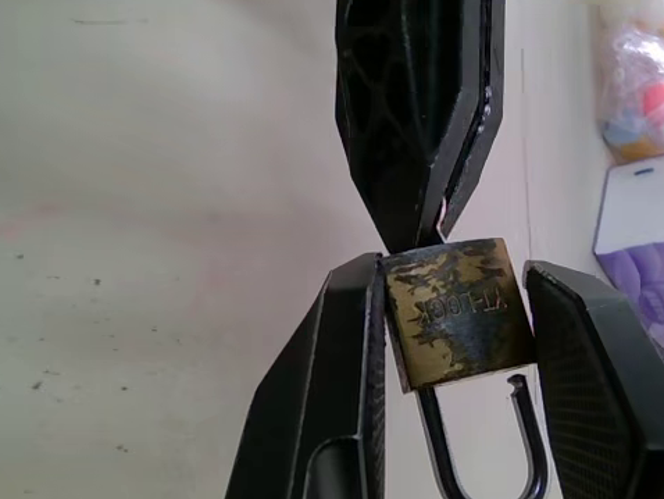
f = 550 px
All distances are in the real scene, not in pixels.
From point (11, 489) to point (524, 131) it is 0.310 m.
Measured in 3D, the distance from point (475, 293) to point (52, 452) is 0.102 m.
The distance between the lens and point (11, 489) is 0.121 m.
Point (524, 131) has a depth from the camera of 0.334 m.
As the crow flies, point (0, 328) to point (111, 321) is 0.025 m.
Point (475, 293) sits 0.094 m from the camera.
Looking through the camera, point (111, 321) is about 0.144 m away.
